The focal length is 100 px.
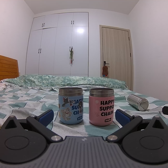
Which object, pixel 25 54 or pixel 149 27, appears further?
pixel 25 54

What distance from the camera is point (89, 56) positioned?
2.34 metres

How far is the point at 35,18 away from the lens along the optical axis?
7.365 feet

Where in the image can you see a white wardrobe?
[57,45]

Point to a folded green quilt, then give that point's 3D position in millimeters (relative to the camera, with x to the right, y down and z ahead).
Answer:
(65, 80), at (-231, -41, 1218)

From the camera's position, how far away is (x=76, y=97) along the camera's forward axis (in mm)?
282

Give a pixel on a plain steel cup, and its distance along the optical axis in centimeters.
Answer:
(137, 104), 38.9 centimeters

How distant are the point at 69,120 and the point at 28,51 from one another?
2748 millimetres

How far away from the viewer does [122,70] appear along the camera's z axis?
238.1cm

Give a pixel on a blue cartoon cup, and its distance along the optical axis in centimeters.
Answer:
(70,105), 27.6 centimeters

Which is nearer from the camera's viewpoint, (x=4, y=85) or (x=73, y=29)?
(x=4, y=85)

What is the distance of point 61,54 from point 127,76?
1.81 meters

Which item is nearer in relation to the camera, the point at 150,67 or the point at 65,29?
the point at 150,67

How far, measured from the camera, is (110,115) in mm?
271

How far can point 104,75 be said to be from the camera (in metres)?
2.35

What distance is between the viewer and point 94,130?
0.760ft

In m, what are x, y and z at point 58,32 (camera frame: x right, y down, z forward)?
(-0.685, -1.396, 2.291)

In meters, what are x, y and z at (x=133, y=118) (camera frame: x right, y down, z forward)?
(0.056, 0.039, 0.094)

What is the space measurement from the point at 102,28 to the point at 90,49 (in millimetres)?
758

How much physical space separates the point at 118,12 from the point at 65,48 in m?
2.07

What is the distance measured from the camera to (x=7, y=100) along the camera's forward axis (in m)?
0.49

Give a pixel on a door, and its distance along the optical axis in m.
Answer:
(116,51), 2.354 m
